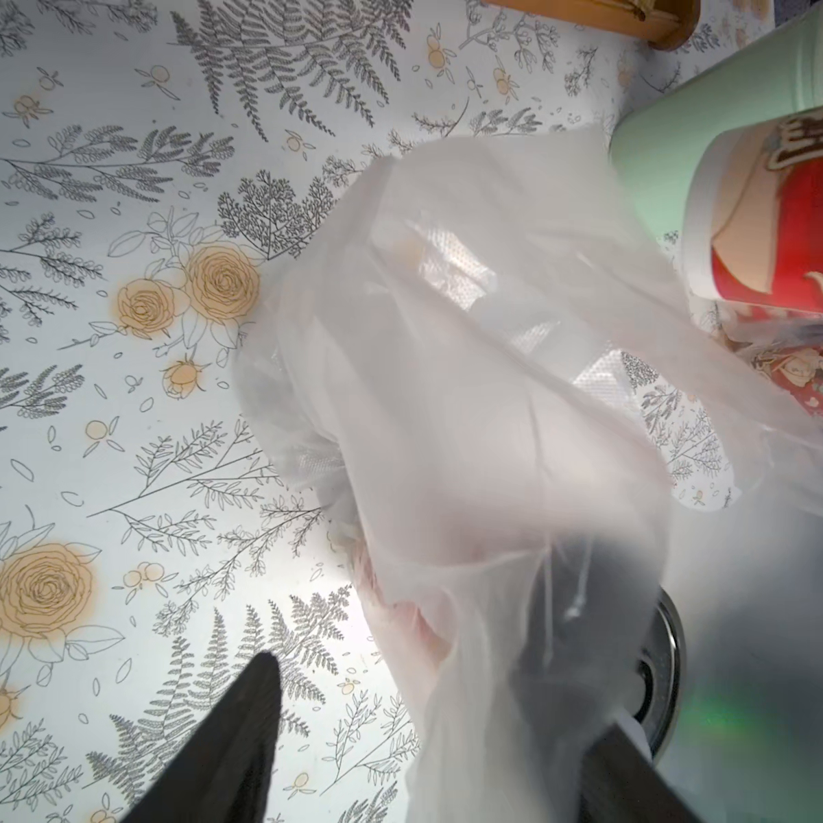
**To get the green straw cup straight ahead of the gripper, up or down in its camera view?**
Up

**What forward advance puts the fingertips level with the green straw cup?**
11.3 inches

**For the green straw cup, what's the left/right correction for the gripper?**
Right 9.5 inches

